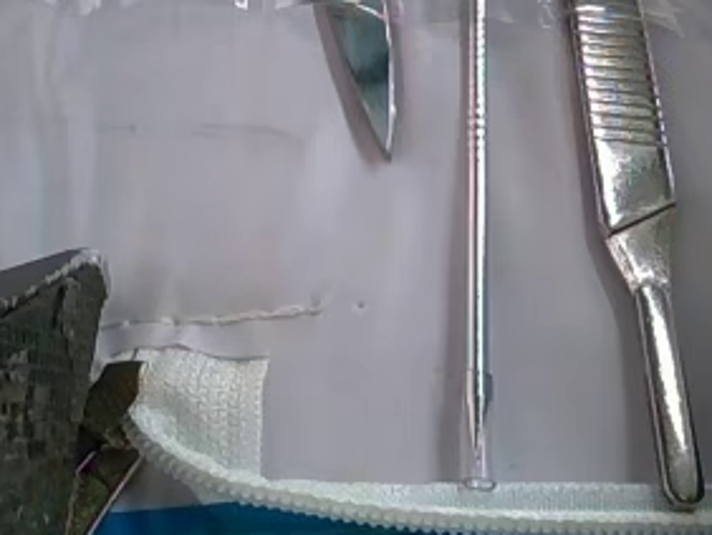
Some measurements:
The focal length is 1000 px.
What's the front-to-back distance from point (x=294, y=266) to point (x=220, y=8), relative to the camera (centimetres)? Format: JSON
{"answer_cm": 2.4}
How far into the scene is the scissors seen at (x=344, y=1), counting from the camera (centimetres)? Format: JSON
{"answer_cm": 13.4}
Distance of point (x=475, y=528) from camera < 22 centimeters? Format: JSON
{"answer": true}
distance from point (x=220, y=8) to the scissors seen at (x=344, y=1) (centimetres)? Format: JSON
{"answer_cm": 1.7}
Can you tell how much farther the camera is from point (x=422, y=54) than from point (x=468, y=354) (centimetres)? Format: JSON
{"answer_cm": 2.6}
How far does point (x=306, y=49) lie from the point of view of this shot (centimetres)? Format: JSON
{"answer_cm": 12.9}
Estimate the true distance between point (x=422, y=54) and point (x=475, y=528). Report lengths in centimetres. Format: JSON
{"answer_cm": 6.3}
distance camera point (x=688, y=235)
Report lengths in centimetres. Format: JSON
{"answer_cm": 11.1}
